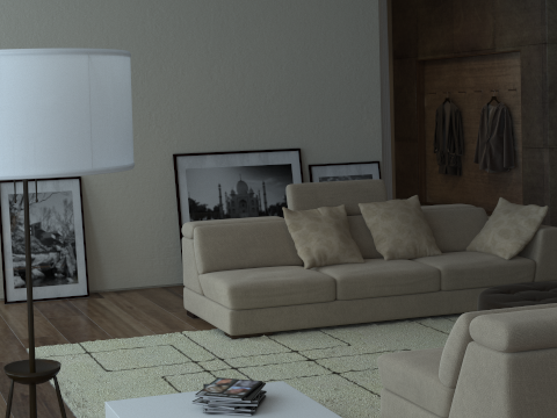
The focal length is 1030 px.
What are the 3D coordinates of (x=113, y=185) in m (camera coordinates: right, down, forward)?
(-1.39, -0.20, 8.59)

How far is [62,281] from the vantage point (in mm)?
8325

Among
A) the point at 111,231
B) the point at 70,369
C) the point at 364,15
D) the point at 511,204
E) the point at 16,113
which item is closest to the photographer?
the point at 16,113

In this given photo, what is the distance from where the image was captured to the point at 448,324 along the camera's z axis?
23.5 ft

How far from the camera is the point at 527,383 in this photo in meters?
4.01

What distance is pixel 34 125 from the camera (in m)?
2.86

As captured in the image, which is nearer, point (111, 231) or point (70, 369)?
point (70, 369)

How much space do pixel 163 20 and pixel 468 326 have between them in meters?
5.17

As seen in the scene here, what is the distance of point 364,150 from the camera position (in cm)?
949

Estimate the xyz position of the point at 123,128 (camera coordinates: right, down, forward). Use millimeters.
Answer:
(-470, -245, 3098)

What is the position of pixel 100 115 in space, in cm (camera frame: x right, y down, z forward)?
(-52, -27, 298)

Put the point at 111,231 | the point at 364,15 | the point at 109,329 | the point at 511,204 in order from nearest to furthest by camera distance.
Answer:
1. the point at 109,329
2. the point at 511,204
3. the point at 111,231
4. the point at 364,15

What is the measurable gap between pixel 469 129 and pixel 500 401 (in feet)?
25.8

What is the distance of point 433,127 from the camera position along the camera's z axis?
12293 mm

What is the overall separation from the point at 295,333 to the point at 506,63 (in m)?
5.14

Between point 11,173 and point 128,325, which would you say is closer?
point 11,173

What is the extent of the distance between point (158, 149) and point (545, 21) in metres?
4.05

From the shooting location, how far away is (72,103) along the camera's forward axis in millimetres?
2907

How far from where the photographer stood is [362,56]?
30.8ft

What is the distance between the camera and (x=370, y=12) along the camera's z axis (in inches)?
370

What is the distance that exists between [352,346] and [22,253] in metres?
3.06

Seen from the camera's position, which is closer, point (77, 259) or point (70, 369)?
point (70, 369)

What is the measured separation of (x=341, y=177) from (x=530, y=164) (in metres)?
2.23
